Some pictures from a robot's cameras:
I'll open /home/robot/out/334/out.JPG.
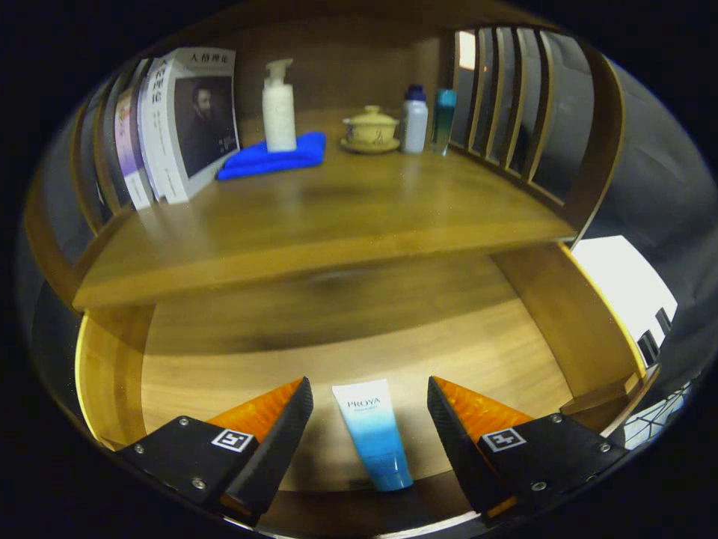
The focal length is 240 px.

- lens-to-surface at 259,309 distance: 25.1 cm
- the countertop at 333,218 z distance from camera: 17.9 cm
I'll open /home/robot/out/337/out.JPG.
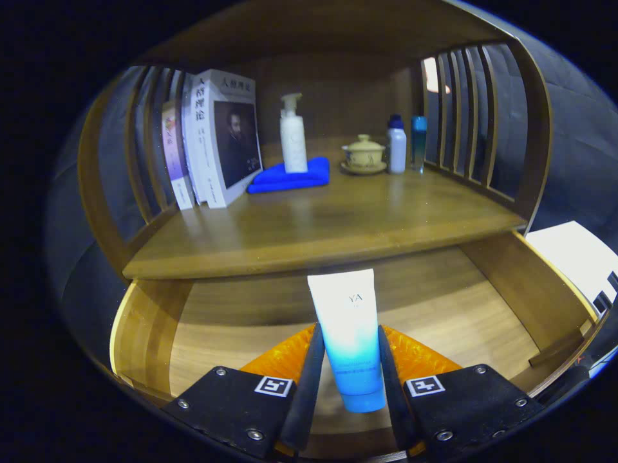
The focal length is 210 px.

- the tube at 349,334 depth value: 11.5 cm
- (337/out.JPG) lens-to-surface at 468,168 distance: 27.2 cm
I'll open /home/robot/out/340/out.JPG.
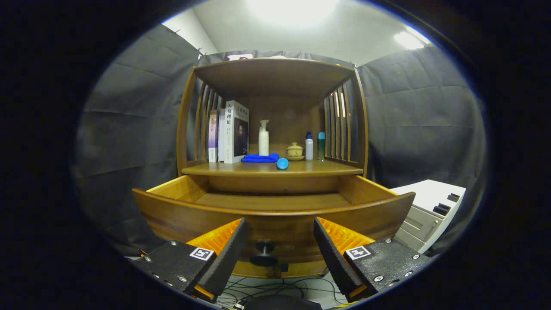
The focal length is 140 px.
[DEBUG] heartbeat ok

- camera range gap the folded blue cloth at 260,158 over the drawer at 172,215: 37.8 cm
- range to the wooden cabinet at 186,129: 33.8 cm
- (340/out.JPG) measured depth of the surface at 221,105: 61.3 cm
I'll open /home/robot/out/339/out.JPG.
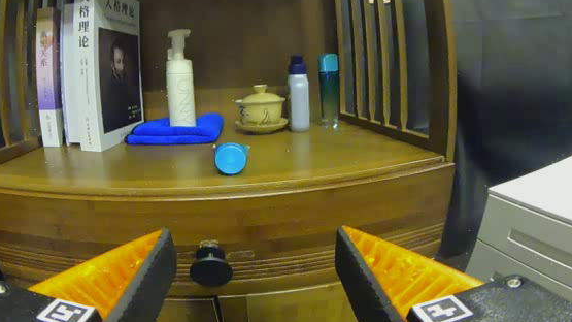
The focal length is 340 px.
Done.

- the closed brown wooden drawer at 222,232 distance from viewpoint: 30.3 cm
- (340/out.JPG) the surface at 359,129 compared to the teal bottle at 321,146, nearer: the surface at 359,129
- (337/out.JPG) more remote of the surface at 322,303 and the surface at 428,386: the surface at 322,303
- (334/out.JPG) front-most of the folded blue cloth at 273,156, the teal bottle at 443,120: the folded blue cloth
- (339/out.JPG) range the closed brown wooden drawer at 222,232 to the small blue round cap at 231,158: 8.5 cm
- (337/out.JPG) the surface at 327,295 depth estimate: 12.0 cm
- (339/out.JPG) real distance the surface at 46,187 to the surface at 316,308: 31.9 cm
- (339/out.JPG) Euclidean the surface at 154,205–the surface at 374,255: 21.2 cm
